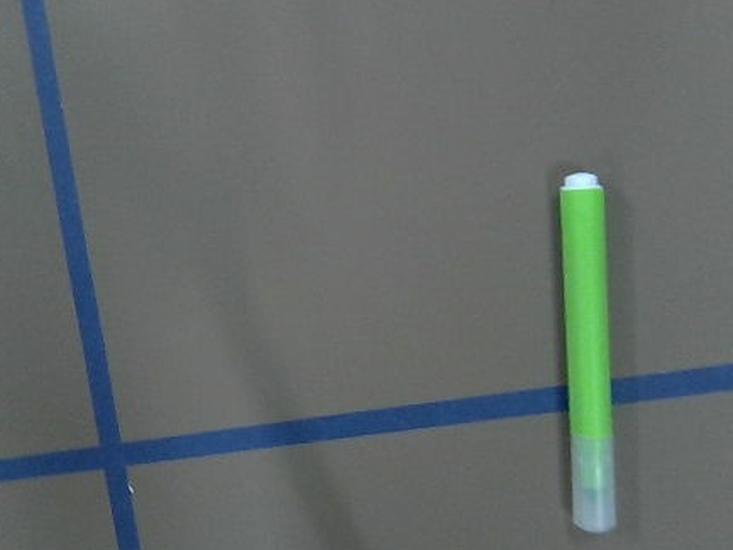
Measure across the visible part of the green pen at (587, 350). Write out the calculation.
Physical size ≈ 13.6 cm
Edges: (581, 173), (594, 531)
Apparent size = √((594 - 581)² + (531 - 173)²) = 358 px
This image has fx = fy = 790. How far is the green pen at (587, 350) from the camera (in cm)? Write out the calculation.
Depth = focal length · physical size / apparent size = 790 · 13.6 / 358 = 30.0 cm
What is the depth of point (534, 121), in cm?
30.0
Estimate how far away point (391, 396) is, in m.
0.313
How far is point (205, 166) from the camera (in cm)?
32.0
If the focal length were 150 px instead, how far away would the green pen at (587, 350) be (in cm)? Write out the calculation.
Depth = focal length · physical size / apparent size = 150 · 13.6 / 358 = 5.7 cm
